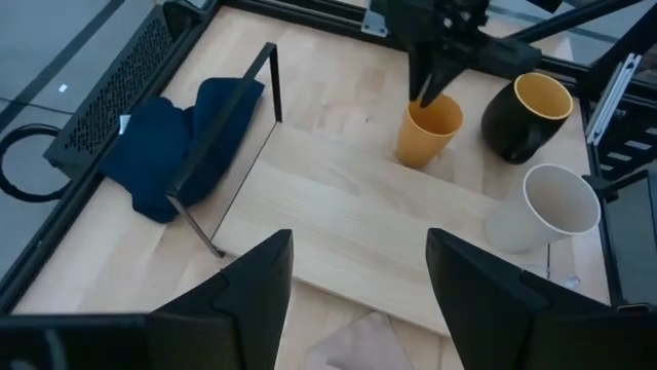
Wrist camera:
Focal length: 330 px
more distant: the spot at [540, 141] or the spot at [1, 230]: the spot at [1, 230]
the spot at [1, 230] / the spot at [24, 65] distance: 89.4 cm
the spot at [187, 66] camera depth: 57.3 cm
the spot at [24, 65] or the spot at [639, 293] farther away: the spot at [24, 65]
